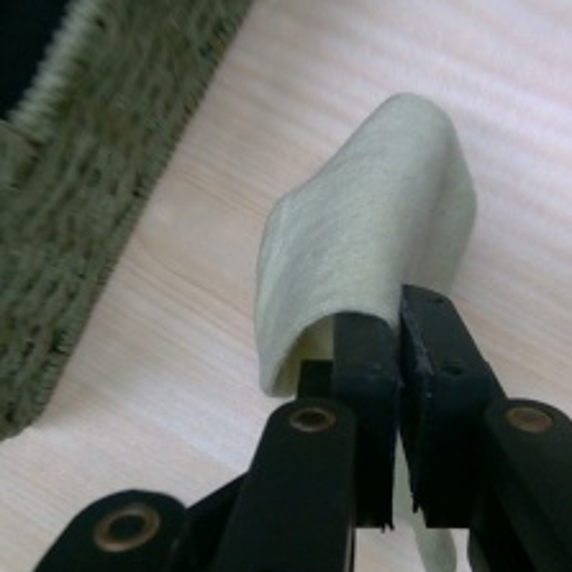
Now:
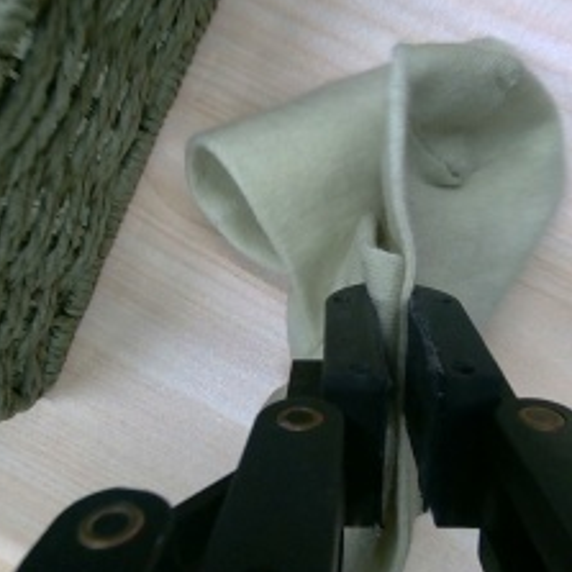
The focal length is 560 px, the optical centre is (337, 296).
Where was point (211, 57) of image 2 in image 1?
[197, 137]
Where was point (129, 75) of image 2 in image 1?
[127, 152]
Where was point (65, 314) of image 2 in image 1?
[57, 350]
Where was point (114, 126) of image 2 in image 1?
[111, 192]
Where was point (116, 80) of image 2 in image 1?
[117, 156]
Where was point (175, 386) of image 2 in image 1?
[151, 418]
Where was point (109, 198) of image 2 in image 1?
[103, 251]
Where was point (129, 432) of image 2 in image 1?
[106, 459]
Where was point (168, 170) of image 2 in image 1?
[155, 229]
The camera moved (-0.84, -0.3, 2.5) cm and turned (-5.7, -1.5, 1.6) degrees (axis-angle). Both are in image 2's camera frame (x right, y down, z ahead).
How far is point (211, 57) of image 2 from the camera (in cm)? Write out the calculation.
Match in image 1: (197, 137)
Lens distortion: small
With the camera's turn undone = (197, 137) rotated by (5.7, 1.5, -1.6) degrees = (203, 80)
Parallax in y = 80 - 57 = 23 px
Pixels from centre = 80 - 296 = -216 px
Depth = (focal length * move down - pixels from centre * move ahead) / parallax = (560 * (-0.3) - (-216) * 2.5) / 23 = (-168 - (-540)) / 23 = 372 / 23 = 16.2 cm
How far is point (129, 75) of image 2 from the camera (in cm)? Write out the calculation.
Match in image 1: (127, 152)
Lens distortion: small
With the camera's turn undone = (127, 152) rotated by (5.7, 1.5, -1.6) degrees = (133, 99)
Parallax in y = 99 - 75 = 24 px
Pixels from centre = 99 - 296 = -197 px
Depth = (focal length * move down - pixels from centre * move ahead) / parallax = (560 * (-0.3) - (-197) * 2.5) / 24 = (-168 - (-492.5)) / 24 = 324.5 / 24 = 13.5 cm
